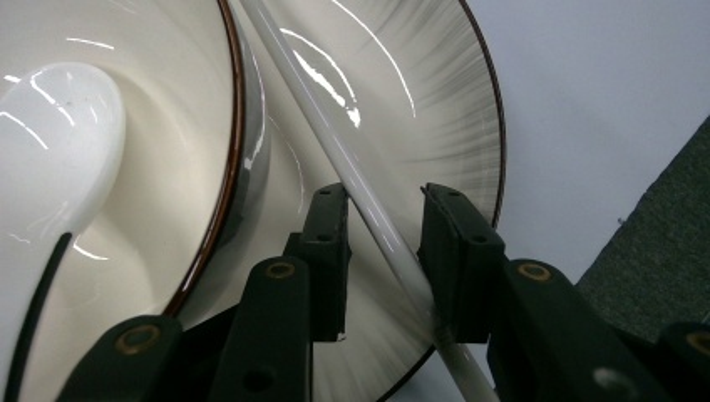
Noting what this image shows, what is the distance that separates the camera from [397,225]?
109 millimetres

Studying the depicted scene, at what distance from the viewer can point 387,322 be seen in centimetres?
11.2

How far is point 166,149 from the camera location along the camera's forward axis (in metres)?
0.119

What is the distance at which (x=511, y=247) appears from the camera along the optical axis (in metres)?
0.136

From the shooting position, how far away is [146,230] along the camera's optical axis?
120 mm

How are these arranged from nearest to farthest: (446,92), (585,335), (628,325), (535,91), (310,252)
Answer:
1. (585,335)
2. (310,252)
3. (446,92)
4. (535,91)
5. (628,325)

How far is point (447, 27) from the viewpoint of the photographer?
0.114m

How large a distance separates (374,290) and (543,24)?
126 millimetres

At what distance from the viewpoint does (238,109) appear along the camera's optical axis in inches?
2.35

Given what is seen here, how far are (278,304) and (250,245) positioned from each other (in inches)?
2.68

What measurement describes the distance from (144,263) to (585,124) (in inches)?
6.65

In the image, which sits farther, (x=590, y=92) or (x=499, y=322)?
(x=590, y=92)

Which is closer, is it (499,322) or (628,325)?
(499,322)

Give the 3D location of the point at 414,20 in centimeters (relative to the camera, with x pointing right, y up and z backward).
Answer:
(2.0, 5.9, -12.0)

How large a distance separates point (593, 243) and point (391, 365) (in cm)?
9.2

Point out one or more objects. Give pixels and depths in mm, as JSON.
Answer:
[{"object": "thin glossy white chopstick", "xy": [334, 151], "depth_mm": 97}, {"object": "ribbed plate", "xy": [436, 99], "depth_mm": 120}]

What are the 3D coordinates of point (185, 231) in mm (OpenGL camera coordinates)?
(-56, -10, -120)

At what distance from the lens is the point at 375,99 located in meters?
0.130
